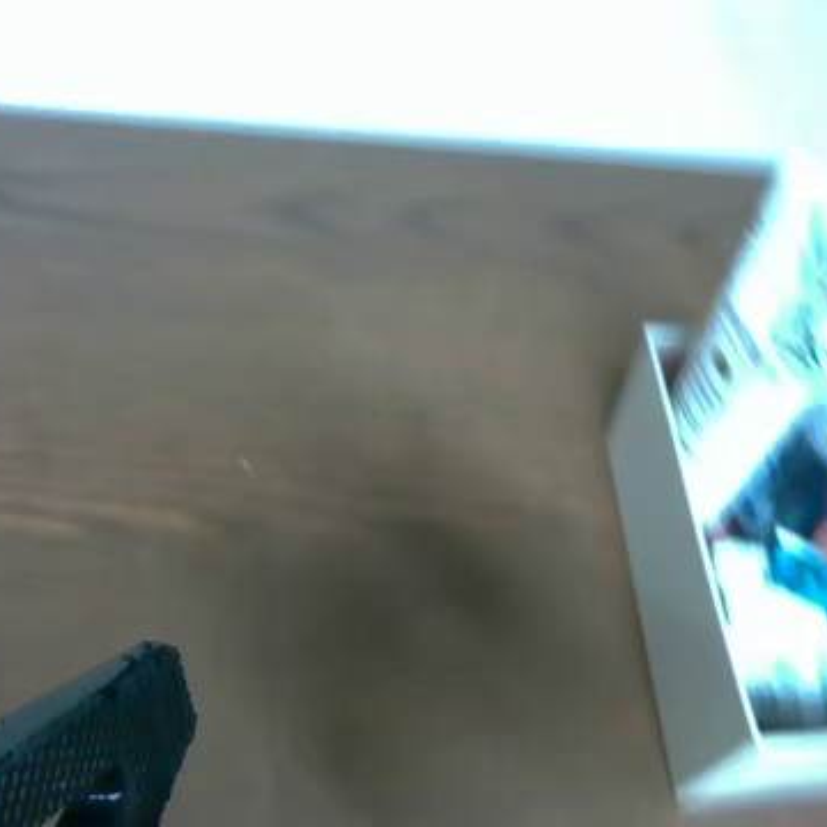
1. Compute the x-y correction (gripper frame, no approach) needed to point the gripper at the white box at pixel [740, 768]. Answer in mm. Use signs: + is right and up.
[78, -160]
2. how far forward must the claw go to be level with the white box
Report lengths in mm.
114
